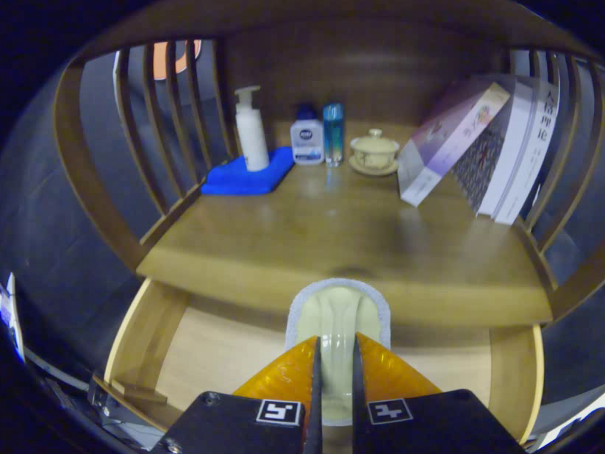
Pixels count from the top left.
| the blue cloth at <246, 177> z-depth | 15.2 inches |
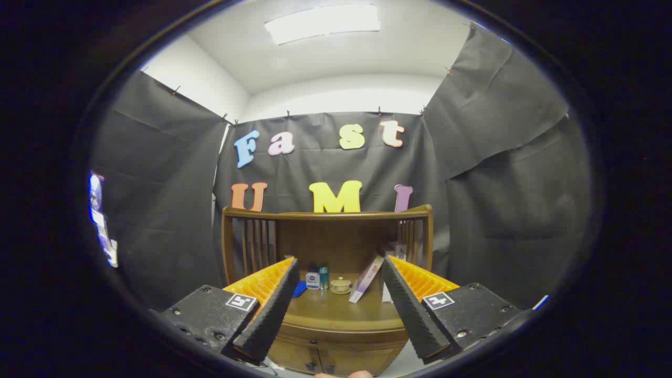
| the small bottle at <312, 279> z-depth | 25.6 inches |
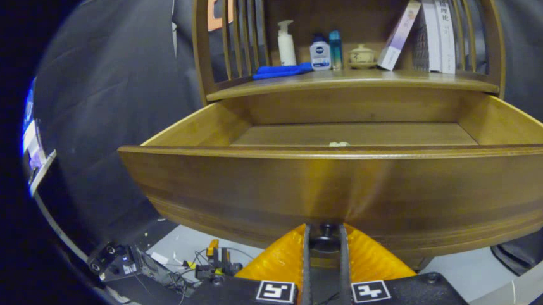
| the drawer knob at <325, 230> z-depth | 5.1 inches |
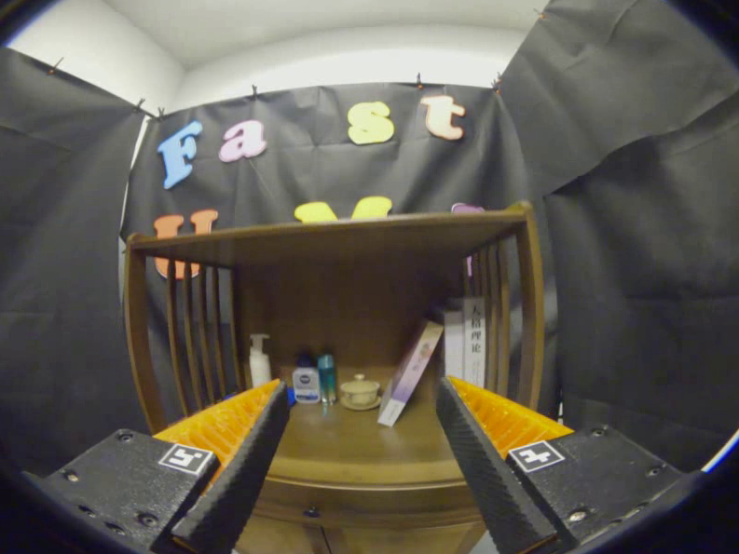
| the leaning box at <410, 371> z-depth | 19.7 inches |
